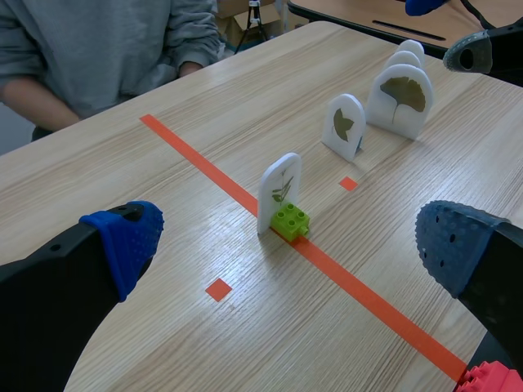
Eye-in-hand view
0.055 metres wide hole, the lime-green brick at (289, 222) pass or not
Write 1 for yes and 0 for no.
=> 1
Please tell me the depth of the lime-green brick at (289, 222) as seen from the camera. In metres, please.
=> 0.356 metres.
